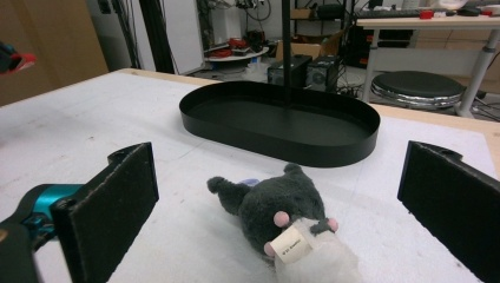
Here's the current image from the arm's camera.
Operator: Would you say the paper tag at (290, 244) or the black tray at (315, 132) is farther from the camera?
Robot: The black tray.
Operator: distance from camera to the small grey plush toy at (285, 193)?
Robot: 18 cm.
